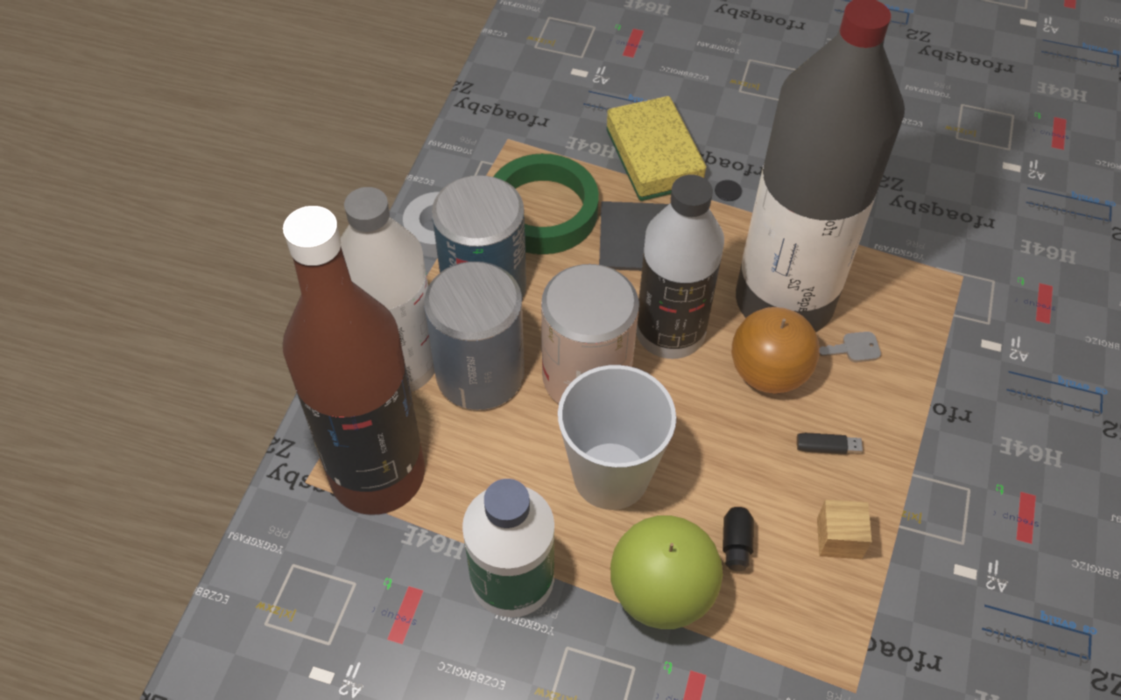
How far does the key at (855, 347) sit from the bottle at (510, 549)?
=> approx. 38 centimeters
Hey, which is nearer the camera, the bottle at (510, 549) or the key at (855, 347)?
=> the bottle
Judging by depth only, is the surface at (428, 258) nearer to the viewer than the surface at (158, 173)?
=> yes
